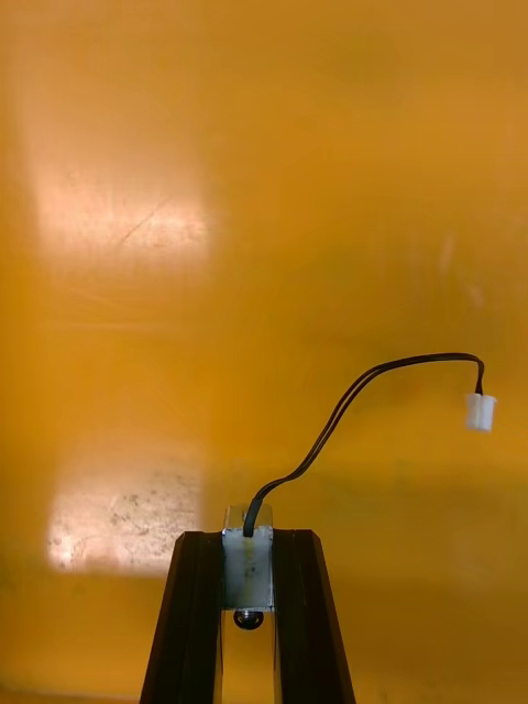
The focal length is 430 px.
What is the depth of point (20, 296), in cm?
11.6
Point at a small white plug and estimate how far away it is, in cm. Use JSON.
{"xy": [480, 411], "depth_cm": 12.0}
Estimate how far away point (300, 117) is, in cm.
10.4
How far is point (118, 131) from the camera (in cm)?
10.6
